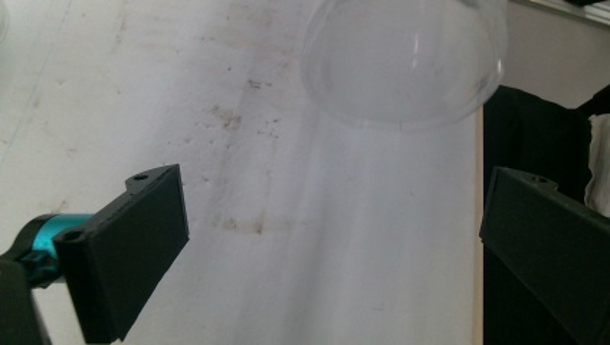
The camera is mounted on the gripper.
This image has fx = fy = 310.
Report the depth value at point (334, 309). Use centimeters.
Around 18.6 centimeters

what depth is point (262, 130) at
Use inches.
Around 8.2 inches

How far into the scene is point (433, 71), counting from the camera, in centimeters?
Around 23.8 centimeters

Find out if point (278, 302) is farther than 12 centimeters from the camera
Yes

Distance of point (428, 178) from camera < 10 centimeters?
No

